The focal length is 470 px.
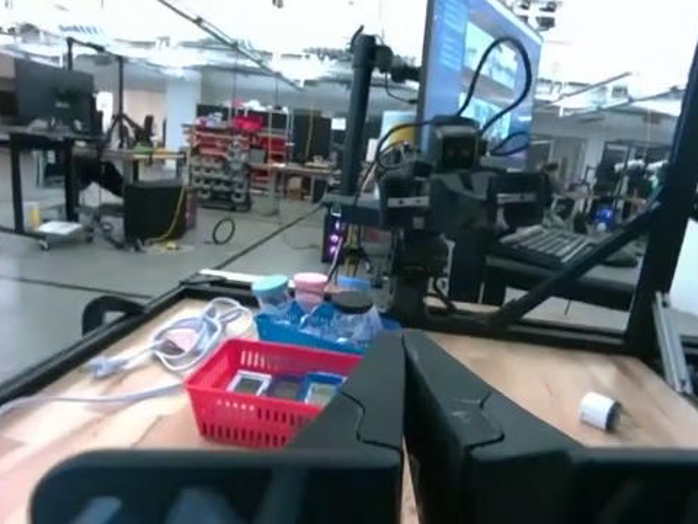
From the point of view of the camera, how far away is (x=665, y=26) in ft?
13.980

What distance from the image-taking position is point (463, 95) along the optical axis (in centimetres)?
111.0

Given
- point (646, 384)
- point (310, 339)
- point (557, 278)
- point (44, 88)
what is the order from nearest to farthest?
point (310, 339) < point (646, 384) < point (557, 278) < point (44, 88)

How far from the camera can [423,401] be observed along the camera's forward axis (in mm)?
78

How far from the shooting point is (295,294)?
59.5 cm

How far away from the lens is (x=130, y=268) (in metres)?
3.516

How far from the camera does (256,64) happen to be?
480.3 cm

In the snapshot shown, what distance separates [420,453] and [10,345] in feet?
8.962

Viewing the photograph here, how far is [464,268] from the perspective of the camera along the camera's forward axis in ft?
3.490

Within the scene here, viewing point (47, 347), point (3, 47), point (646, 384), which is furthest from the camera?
point (3, 47)

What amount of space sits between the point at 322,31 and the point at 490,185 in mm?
4776

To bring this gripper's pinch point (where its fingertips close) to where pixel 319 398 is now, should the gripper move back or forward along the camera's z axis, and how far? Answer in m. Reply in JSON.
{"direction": "forward", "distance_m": 0.329}

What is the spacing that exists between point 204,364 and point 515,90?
1234 millimetres

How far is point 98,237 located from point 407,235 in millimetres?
4164

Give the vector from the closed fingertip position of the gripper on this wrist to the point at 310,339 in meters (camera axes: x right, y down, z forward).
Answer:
(-0.056, 0.068, 0.423)

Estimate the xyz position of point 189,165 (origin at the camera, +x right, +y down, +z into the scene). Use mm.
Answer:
(-1640, -996, 4882)

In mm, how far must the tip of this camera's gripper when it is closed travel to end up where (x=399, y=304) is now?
631

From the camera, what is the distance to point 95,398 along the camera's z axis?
44.9 cm

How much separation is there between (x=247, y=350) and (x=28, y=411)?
202 mm

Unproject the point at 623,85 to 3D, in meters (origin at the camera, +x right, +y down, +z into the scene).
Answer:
(2.656, -1.712, 4.493)

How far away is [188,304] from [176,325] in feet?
0.415

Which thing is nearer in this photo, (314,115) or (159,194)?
(159,194)

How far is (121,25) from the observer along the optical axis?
4.680m

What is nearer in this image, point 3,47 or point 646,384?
point 646,384

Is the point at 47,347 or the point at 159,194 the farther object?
the point at 159,194

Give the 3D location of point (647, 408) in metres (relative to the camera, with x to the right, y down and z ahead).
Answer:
(0.361, 0.177, 0.557)

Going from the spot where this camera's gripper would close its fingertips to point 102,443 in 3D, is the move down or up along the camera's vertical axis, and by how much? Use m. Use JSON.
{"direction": "down", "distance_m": 0.133}
